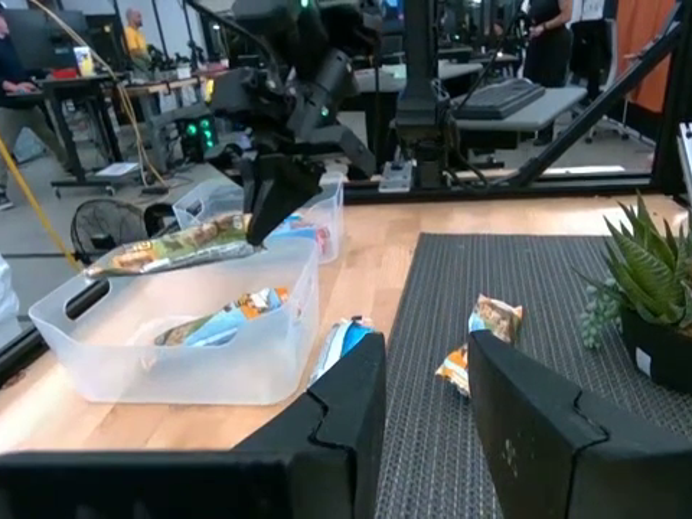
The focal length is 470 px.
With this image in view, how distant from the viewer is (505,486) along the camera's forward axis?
81 mm

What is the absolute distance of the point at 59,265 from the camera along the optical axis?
2832 mm

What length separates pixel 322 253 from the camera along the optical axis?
0.583 meters

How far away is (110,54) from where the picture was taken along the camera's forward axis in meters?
4.107

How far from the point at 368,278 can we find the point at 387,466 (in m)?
0.257

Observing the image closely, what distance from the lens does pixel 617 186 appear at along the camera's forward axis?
69.0 centimetres

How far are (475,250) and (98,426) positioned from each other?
42.2cm

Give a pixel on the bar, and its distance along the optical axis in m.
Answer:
(169,253), 0.370 m

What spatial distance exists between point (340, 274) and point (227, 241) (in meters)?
0.177

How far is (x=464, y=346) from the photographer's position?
393 millimetres

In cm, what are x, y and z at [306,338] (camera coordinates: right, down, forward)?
(-3.3, 6.7, 40.3)

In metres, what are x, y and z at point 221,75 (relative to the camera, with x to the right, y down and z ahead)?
(-0.104, -0.154, 0.399)

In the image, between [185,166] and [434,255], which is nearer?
[434,255]

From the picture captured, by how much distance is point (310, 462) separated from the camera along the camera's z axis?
0.131 ft

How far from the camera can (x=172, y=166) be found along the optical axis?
454.7cm

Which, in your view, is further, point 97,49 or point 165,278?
point 97,49

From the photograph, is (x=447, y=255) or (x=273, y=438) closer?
(x=273, y=438)

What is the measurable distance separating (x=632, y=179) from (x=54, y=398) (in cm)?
79.2
